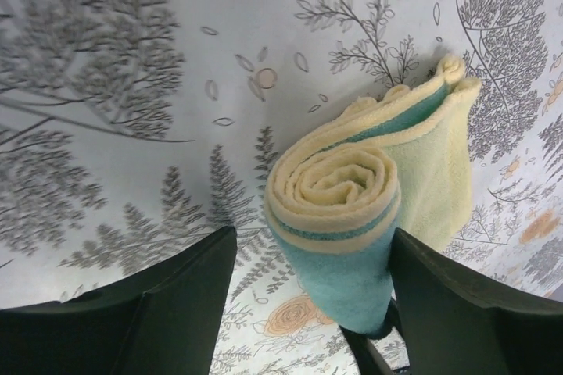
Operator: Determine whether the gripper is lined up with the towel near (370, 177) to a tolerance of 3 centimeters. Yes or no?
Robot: no
